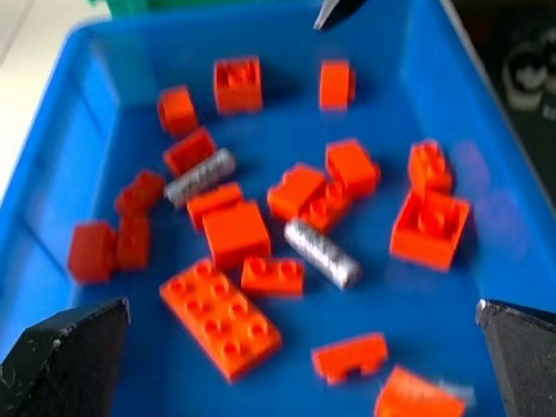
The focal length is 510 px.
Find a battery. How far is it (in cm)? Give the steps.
Position in the image: (311, 243)
Endpoints: (287, 223), (355, 281)
Size in the image = sqrt((355 - 287)^2 + (281 - 223)^2) = 89 px
Actual size: about 4.6 cm
Depth = focal length * actual size / size in the image = 510 * 4.6 / 89 = 26.4 cm
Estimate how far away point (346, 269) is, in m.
0.24
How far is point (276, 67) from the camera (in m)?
0.34
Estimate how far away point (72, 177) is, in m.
0.28
